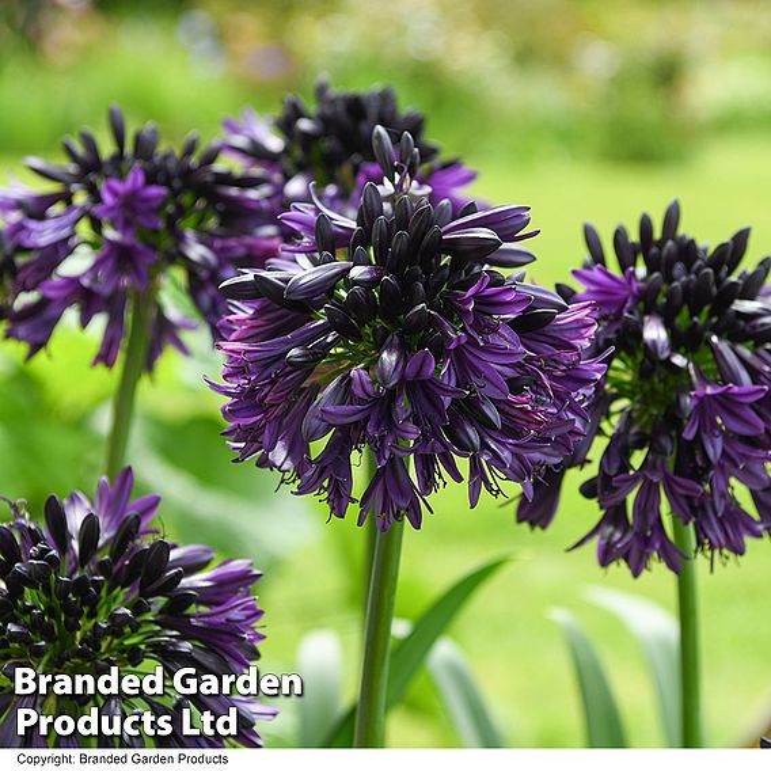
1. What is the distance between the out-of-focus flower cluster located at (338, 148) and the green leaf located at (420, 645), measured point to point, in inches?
11.0 inches
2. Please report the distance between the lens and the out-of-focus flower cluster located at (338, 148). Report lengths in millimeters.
Roughly 1044 millimeters from the viewpoint.
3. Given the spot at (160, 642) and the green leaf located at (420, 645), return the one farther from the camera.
the green leaf located at (420, 645)
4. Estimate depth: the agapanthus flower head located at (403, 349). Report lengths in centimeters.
Around 75.4 centimeters.
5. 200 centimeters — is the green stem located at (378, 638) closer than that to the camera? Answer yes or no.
Yes.
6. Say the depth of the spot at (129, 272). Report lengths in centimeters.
That's 99.1 centimeters.
